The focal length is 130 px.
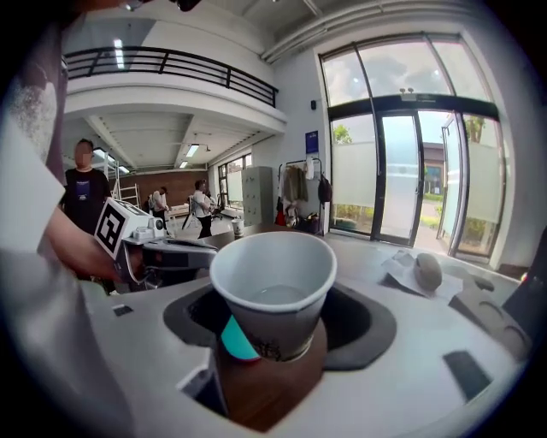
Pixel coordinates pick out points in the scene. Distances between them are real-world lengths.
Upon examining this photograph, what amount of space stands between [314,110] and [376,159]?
1.599 metres

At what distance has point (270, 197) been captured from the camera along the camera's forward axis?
11.536 ft

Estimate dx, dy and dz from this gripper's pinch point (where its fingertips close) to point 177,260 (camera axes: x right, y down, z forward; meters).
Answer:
(-0.118, 0.007, 0.029)

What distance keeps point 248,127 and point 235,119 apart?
114.3 centimetres

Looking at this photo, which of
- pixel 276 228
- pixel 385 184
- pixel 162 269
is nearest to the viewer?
pixel 162 269

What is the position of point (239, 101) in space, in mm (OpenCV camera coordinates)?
(-657, -2066, 1884)

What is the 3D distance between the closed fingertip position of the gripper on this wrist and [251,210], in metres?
3.613

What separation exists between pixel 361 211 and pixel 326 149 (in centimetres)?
143.0

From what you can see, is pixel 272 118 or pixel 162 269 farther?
pixel 272 118

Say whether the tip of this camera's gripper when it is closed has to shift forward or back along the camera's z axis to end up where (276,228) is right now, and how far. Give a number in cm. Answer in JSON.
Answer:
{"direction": "forward", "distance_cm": 72.4}

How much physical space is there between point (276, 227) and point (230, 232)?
302 mm

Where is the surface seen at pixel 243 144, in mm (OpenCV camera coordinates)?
(-1107, -2381, 4044)

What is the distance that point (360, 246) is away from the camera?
530mm

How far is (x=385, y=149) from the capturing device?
1725 millimetres

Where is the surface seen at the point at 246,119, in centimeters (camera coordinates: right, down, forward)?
(-55.8, -182.1, 213.7)

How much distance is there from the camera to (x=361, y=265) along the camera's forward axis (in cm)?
39.2

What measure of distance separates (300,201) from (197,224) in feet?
12.526

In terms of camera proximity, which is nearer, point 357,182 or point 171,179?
point 357,182

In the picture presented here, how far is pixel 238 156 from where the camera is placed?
483.7cm

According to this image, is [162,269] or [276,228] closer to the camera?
[162,269]

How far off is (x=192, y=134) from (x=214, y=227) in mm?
2931

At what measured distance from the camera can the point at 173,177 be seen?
5.108 m

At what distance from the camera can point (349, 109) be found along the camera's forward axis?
1933 mm

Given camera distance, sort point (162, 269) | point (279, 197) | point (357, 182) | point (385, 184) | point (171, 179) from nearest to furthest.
point (162, 269), point (385, 184), point (357, 182), point (279, 197), point (171, 179)

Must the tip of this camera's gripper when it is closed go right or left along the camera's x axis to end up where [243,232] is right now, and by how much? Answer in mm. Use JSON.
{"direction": "left", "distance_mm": 183}

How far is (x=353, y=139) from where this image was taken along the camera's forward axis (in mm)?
2114

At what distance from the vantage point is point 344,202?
2.536m
